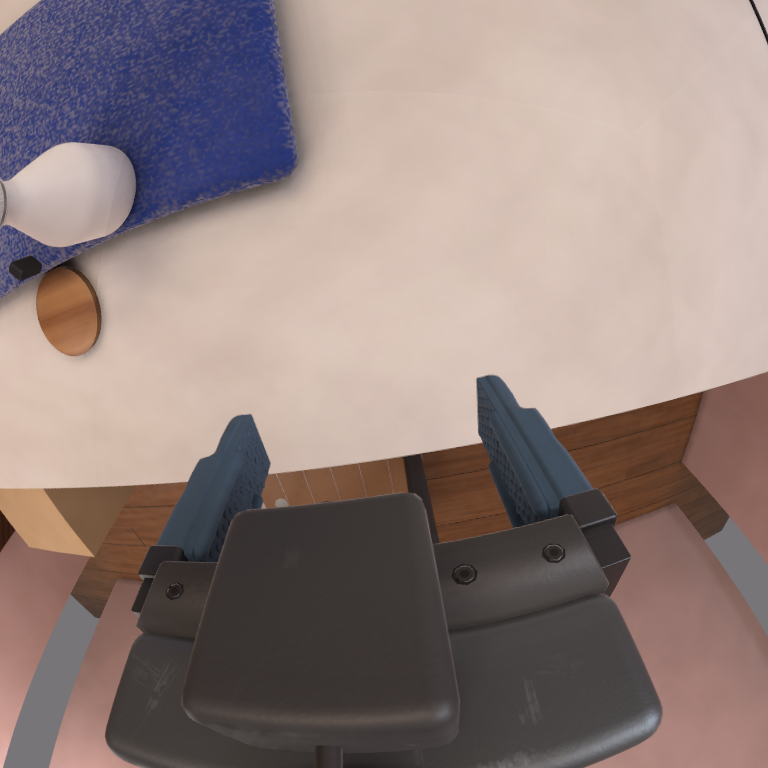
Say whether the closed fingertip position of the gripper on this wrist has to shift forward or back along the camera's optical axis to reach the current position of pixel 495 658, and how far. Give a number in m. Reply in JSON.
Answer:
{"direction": "back", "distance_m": 0.112}

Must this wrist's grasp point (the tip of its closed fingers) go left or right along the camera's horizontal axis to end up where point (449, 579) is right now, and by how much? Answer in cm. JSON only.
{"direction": "right", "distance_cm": 1.9}

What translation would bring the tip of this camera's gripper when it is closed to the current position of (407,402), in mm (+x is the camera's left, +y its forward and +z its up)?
(-31, 210, -1)

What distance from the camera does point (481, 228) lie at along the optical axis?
29.3cm

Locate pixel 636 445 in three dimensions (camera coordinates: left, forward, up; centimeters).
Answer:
(-111.9, 137.4, -27.3)

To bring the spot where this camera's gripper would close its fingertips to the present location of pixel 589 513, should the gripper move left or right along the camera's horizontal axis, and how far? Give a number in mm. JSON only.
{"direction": "right", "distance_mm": 56}

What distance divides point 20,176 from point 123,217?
0.104m

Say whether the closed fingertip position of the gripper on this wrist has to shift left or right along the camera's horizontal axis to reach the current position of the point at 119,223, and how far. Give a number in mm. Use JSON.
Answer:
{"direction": "left", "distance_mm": 206}

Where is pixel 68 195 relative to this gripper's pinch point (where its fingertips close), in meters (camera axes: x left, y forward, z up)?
(0.196, 0.000, 0.138)

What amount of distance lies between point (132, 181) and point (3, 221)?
118mm

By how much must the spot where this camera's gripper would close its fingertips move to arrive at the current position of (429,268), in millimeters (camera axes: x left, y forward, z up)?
(-46, 151, 116)

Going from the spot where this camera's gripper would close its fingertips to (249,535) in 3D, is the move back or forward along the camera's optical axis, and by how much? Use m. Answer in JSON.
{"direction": "back", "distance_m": 0.107}

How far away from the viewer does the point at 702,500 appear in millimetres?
1667

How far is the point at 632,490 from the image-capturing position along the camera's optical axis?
1513 mm

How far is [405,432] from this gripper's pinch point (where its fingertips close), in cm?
23.1

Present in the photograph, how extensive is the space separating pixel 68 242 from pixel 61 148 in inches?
2.75

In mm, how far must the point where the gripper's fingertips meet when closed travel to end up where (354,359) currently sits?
191

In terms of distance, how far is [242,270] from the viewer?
0.979ft

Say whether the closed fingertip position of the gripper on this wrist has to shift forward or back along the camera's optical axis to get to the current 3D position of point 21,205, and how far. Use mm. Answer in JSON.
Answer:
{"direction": "back", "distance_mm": 29}

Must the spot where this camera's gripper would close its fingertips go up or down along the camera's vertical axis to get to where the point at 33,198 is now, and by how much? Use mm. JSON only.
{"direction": "up", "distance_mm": 130}
